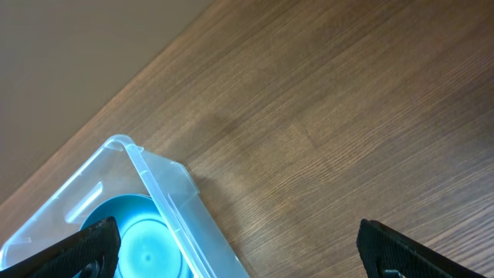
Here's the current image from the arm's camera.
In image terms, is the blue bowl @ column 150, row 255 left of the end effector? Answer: yes
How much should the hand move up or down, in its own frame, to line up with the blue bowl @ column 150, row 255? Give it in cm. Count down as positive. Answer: 24.8
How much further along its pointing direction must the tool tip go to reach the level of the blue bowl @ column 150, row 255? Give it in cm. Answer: 19.8
